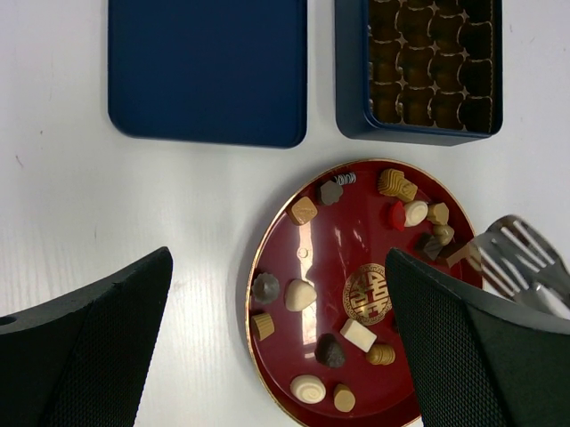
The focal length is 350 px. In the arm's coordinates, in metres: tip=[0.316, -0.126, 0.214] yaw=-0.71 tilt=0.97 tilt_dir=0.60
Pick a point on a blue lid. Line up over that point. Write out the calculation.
Blue lid: pixel (205, 70)
Going straight down, the gripper lands at: (207, 243)
Error right in the picture ≈ -0.005 m
Error up in the picture ≈ 0.167 m
Picture right, in the arm's axes = (cos(yaw), sin(yaw)) = (cos(-0.71), sin(-0.71)) = (0.758, -0.652)
Picture up, in the arm's axes = (-sin(yaw), cos(yaw)) = (0.652, 0.758)
Move = error right × picture right + error up × picture up = -0.005 × (0.758, -0.652) + 0.167 × (0.652, 0.758) = (0.105, 0.130) m
New position = tip + move = (0.316, -0.126) + (0.105, 0.130) = (0.421, 0.004) m
Length of the move = √(0.105² + 0.130²) = 0.167 m
Lined up to begin with (within 0.02 m)? 0.167 ≥ 0.02, so no
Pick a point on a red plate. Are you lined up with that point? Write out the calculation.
Red plate: pixel (345, 244)
Going straight down, the gripper lands at: (207, 243)
Error right in the picture ≈ 0.149 m
Error up in the picture ≈ -0.003 m
Picture right, in the arm's axes = (cos(yaw), sin(yaw)) = (cos(-0.71), sin(-0.71)) = (0.758, -0.652)
Picture up, in the arm's axes = (-sin(yaw), cos(yaw)) = (0.652, 0.758)
Move = error right × picture right + error up × picture up = 0.149 × (0.758, -0.652) + (-0.003) × (0.652, 0.758) = (0.111, -0.099) m
New position = tip + move = (0.316, -0.126) + (0.111, -0.099) = (0.427, -0.225) m
Length of the move = √(0.111² + (-0.099)²) = 0.149 m
Lined up (within 0.02 m)? 0.149 ≥ 0.02, so no
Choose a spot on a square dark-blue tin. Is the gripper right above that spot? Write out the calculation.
Square dark-blue tin: pixel (420, 61)
Going straight down, the gripper lands at: (207, 243)
Error right in the picture ≈ 0.213 m
Error up in the picture ≈ 0.191 m
Picture right, in the arm's axes = (cos(yaw), sin(yaw)) = (cos(-0.71), sin(-0.71)) = (0.758, -0.652)
Picture up, in the arm's axes = (-sin(yaw), cos(yaw)) = (0.652, 0.758)
Move = error right × picture right + error up × picture up = 0.213 × (0.758, -0.652) + 0.191 × (0.652, 0.758) = (0.286, 0.006) m
New position = tip + move = (0.316, -0.126) + (0.286, 0.006) = (0.602, -0.120) m
Length of the move = √(0.286² + 0.006²) = 0.286 m
Lined up (within 0.02 m)? 0.286 ≥ 0.02, so no
